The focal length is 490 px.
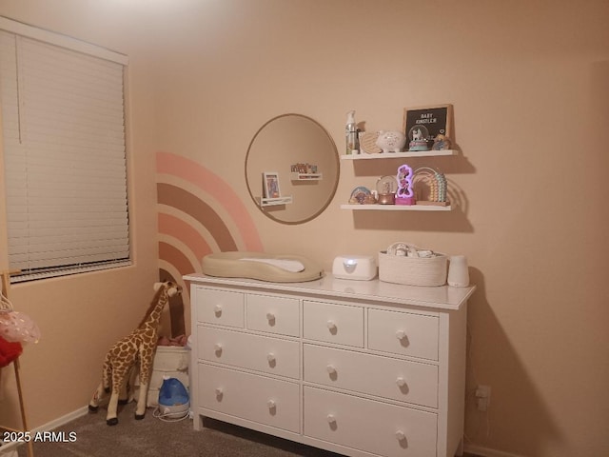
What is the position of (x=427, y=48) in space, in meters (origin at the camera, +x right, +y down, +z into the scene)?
(0.62, -0.90, 2.47)

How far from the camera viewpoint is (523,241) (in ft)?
7.64

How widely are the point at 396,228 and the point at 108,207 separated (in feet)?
5.84

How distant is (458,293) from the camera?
2201 millimetres

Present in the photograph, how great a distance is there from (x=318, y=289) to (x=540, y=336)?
107 centimetres

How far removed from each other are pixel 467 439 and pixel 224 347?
4.37ft

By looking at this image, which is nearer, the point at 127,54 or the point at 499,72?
the point at 499,72

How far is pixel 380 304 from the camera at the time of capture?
2.17m

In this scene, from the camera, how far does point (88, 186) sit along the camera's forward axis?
2.96m

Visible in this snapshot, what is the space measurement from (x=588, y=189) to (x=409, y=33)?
1.14 metres

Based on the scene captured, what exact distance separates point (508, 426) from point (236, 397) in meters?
1.37

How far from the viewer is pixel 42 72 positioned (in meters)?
2.69

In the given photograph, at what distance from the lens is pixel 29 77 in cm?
263

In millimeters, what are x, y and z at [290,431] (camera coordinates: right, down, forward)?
(-68, 1000, 2434)

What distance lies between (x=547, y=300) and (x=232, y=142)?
6.45 feet

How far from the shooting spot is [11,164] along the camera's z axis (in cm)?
256

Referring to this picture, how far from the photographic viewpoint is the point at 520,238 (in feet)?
7.66

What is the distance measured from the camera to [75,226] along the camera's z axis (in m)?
2.90

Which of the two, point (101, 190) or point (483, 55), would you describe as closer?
point (483, 55)

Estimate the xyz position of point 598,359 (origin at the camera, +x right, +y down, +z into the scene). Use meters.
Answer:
(1.32, 0.59, 2.22)

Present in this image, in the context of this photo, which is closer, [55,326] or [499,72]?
[499,72]
